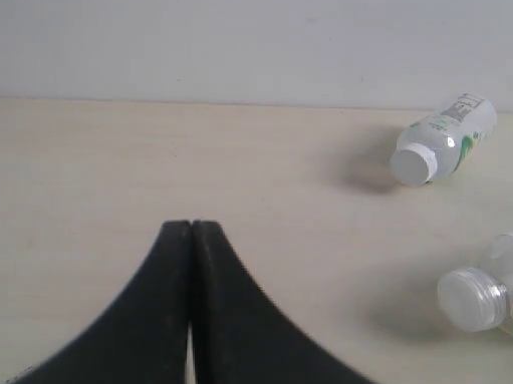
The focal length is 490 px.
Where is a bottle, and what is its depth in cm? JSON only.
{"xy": [435, 144], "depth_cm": 49.8}
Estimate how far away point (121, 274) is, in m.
0.40
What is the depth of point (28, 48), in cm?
67.6
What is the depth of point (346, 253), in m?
0.43
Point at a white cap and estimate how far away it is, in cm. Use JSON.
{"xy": [415, 164], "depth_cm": 49.0}
